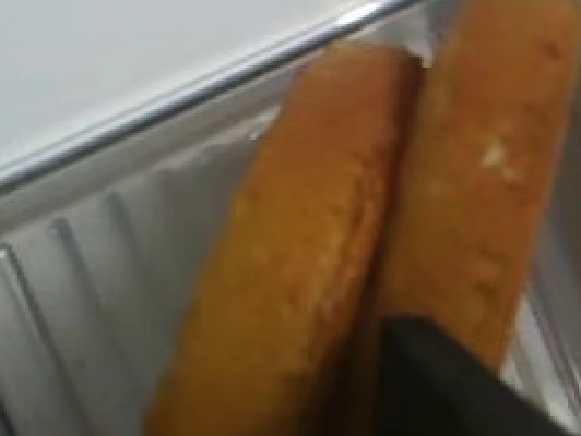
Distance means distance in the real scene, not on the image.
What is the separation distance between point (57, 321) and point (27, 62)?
1.84 inches

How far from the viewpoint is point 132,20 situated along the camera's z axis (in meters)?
0.193

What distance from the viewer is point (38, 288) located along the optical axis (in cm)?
18.7

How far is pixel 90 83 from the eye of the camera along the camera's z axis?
0.190 meters

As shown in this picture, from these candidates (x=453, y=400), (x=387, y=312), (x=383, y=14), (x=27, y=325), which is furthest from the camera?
(x=383, y=14)

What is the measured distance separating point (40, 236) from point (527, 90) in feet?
0.309

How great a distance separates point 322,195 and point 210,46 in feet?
0.288

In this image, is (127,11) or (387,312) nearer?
(387,312)

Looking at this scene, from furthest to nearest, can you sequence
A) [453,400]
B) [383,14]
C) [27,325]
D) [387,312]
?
[383,14] > [27,325] > [387,312] > [453,400]

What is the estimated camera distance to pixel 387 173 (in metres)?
0.125

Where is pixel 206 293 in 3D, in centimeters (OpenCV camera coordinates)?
(-0.9, 0.8, 11.8)

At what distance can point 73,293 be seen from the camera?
0.624 ft

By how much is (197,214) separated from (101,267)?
21 millimetres

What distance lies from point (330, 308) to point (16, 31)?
0.095m

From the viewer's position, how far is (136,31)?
7.63 inches

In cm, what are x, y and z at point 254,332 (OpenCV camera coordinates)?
(-0.4, 1.2, 11.6)

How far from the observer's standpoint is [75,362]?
19.1 centimetres

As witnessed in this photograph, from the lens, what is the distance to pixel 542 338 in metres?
0.230

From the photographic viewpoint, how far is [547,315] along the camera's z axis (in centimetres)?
23.0

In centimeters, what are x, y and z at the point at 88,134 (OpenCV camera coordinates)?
(-3.6, -1.5, 19.0)

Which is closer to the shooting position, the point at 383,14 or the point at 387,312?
the point at 387,312

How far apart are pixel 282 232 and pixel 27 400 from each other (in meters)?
0.089

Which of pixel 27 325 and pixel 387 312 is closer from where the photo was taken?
pixel 387 312
